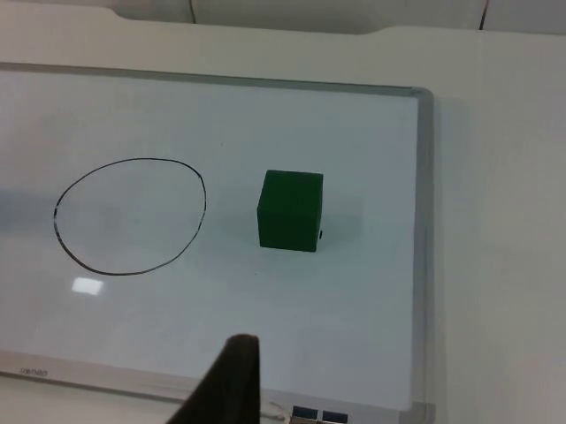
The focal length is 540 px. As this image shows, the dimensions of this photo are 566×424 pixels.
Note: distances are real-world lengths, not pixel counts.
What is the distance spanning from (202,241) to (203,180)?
7.7cm

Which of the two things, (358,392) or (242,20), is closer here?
(358,392)

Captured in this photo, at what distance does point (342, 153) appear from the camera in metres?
0.542

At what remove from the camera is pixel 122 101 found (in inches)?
24.41

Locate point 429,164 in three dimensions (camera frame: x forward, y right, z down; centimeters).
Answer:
(52.5, 14.3, -6.1)

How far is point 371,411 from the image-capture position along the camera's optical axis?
0.371 metres

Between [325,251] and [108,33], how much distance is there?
0.472 meters

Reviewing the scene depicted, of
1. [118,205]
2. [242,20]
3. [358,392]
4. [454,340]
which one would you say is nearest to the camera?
[358,392]

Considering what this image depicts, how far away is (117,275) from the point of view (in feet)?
1.504

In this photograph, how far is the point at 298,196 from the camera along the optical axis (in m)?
0.435

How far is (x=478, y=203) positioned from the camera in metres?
0.494

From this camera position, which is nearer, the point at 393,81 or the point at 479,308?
the point at 479,308

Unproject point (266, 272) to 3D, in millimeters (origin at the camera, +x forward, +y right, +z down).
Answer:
(451, -13, 38)

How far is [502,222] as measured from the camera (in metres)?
0.478

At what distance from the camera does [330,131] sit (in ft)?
1.853

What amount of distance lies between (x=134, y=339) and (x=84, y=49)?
45.0 centimetres

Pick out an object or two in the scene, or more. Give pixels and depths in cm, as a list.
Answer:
- green cube (290, 210): 42.6 cm
- circle (130, 215): 50.3 cm

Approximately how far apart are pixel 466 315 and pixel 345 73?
33.8cm
